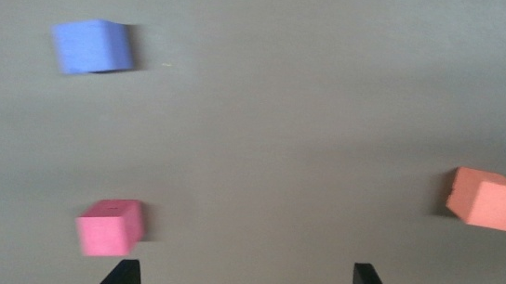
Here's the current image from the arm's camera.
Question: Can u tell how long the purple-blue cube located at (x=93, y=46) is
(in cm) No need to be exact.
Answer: 9 centimeters

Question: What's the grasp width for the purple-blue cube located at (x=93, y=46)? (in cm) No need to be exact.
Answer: 6 centimeters

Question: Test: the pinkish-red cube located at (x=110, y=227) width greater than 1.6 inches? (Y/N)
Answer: Y

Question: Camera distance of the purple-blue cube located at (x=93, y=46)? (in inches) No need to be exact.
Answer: 17 inches

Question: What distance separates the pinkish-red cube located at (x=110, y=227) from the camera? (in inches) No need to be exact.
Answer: 19 inches

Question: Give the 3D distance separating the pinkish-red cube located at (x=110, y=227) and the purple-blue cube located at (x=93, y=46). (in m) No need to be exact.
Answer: 0.24 meters

